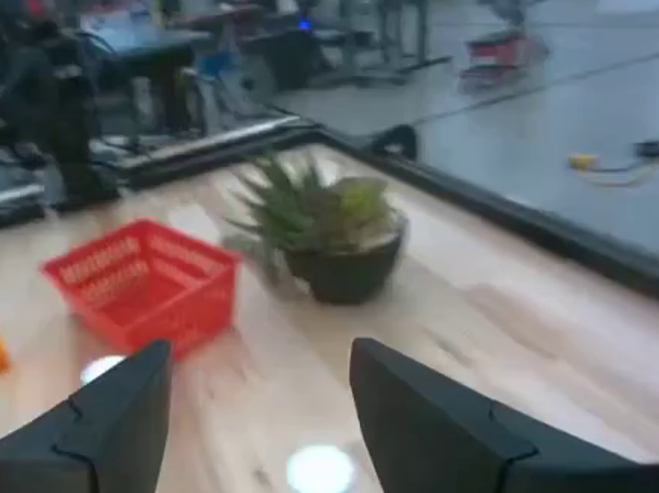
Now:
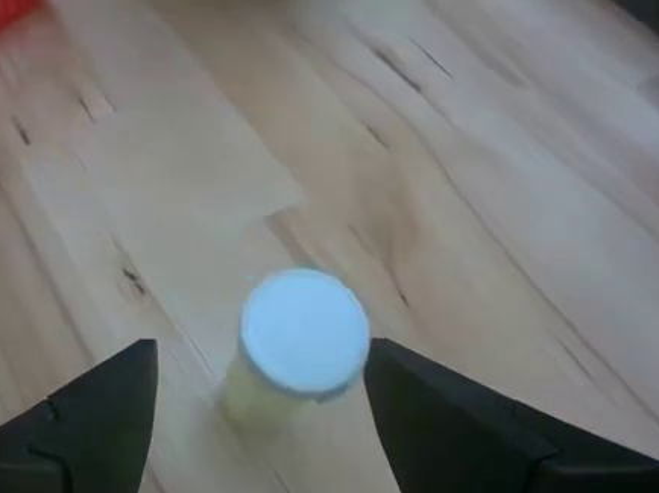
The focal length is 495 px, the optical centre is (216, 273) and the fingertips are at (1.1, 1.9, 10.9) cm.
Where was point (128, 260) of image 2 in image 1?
[260, 465]
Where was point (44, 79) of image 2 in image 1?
[225, 365]
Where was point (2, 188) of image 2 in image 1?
[195, 423]
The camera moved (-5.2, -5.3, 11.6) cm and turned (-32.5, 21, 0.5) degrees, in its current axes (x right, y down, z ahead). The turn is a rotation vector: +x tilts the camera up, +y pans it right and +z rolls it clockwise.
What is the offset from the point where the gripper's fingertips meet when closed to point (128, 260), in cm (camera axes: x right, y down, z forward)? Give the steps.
Match in image 1: (260, 465)
Lens distortion: small
Without the rotation = (260, 465) rotated by (32.5, -21, -0.5) degrees = (72, 173)
Shift in y = 173 − 260 = -87 px
Pixels from centre = 173 − 273 = -100 px
Depth = (focal length × move down − pixels from centre × move ahead) ÷ shift = (495 × (-5.3) − (-100) × 11.6) ÷ (-87) = (-2623.5 − (-1160)) ÷ (-87) = -1463.5 ÷ (-87) = 16.8 cm
Right of the camera = (x − centre x) × depth ÷ focal length = (128 − 216) × 16.8 ÷ 495 = -3.0 cm
Down from the camera = (y − centre y) × depth ÷ focal length = (260 − 273) × 16.8 ÷ 495 = -0.4 cm
Offset = (right, down, depth) − fingertips = (-3.0, -0.4, 16.8) − (1.1, 1.9, 10.9) = (-4.1, -2.3, 5.9) cm
Would closing now pinch that exact spot? no
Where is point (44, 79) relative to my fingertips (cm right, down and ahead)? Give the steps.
Match in image 1: (225, 365)
Lens distortion: small, but the parallax is too slight for a reliable depth
Depth ≈ 20.5 cm
Right of the camera = (x − centre x) × depth ÷ focal length = (44 − 216) × 20.5 ÷ 495 = -7.1 cm
Down from the camera = (y − centre y) × depth ÷ focal length = (79 − 273) × 20.5 ÷ 495 = -8.0 cm
Offset = (right, down, depth) − fingertips = (-7.1, -8.0, 20.5) − (1.1, 1.9, 10.9) = (-8.2, -9.9, 9.6) cm
Would closing now pinch that exact spot? no
